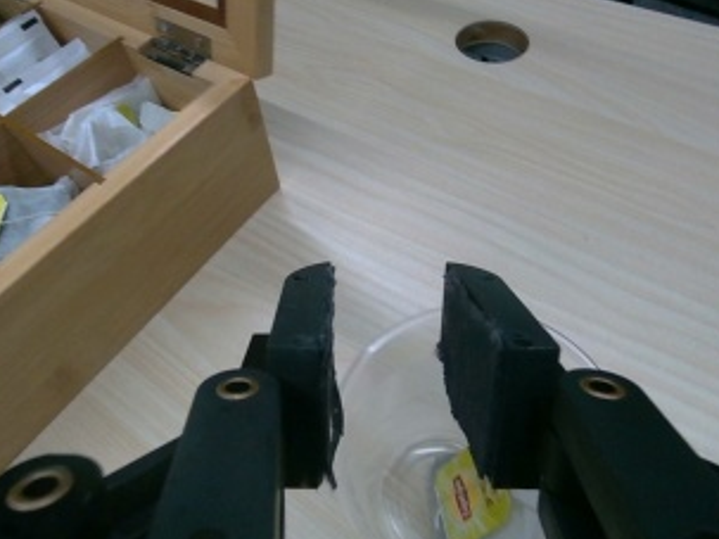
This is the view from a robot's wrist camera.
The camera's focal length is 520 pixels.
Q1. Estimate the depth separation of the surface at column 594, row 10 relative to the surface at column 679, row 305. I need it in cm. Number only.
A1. 13.1

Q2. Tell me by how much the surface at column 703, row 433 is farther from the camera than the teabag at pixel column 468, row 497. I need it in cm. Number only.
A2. 2.9

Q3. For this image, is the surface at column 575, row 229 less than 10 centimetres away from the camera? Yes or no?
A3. no

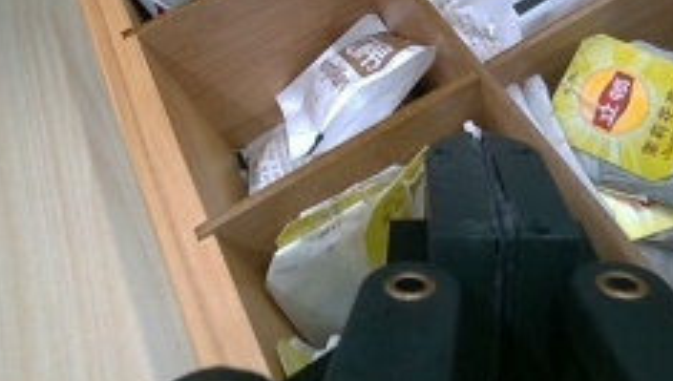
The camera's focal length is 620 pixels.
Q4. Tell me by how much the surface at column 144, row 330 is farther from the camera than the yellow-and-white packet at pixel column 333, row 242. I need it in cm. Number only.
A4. 7.8

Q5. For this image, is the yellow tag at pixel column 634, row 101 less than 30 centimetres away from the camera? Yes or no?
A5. yes

